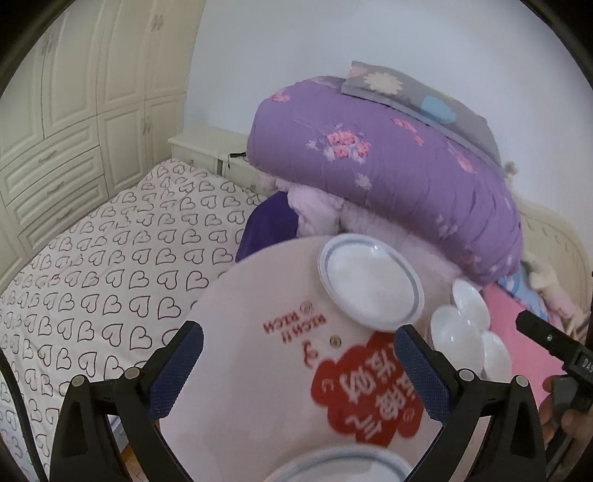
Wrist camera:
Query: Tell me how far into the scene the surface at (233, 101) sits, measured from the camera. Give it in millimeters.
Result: I'd estimate 1402 millimeters.
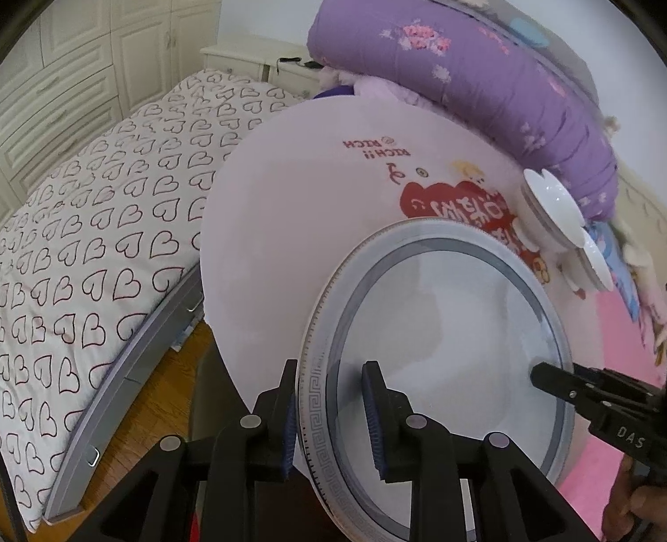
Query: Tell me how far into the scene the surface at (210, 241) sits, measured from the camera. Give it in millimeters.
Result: I'd estimate 211 millimeters.
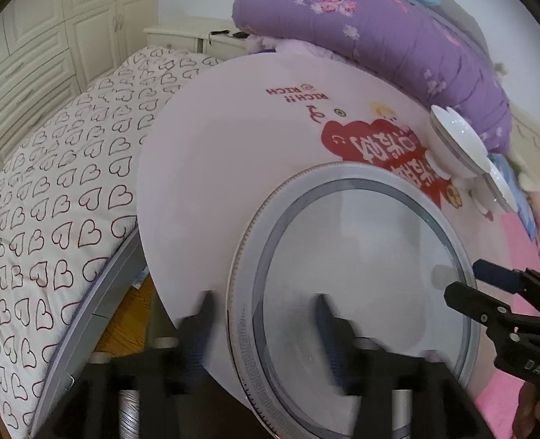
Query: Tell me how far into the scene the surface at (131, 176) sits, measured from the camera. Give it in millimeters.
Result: I'd estimate 707 millimeters.
